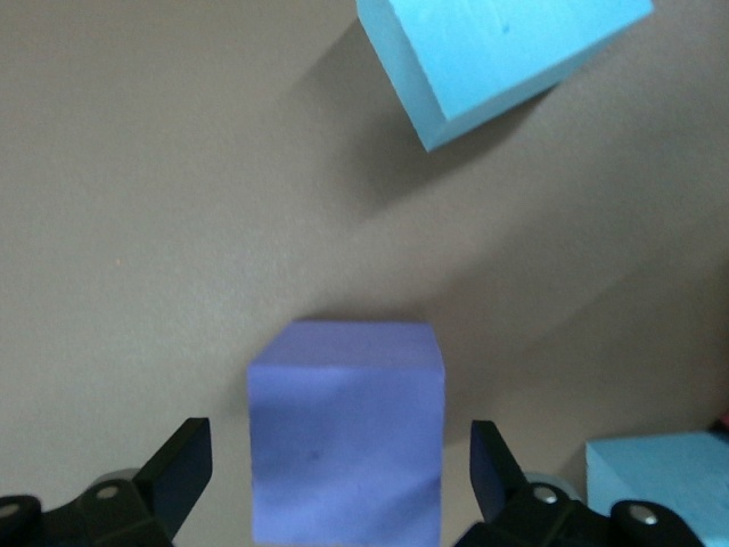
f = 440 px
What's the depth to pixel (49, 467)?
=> 20.3 centimeters
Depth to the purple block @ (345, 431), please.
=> 13.1 centimeters
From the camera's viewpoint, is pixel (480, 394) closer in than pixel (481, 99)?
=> no
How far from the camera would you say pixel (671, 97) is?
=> 17.2 centimeters
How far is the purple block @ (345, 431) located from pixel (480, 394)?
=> 8.1 centimeters
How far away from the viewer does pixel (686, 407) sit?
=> 18.7 centimeters
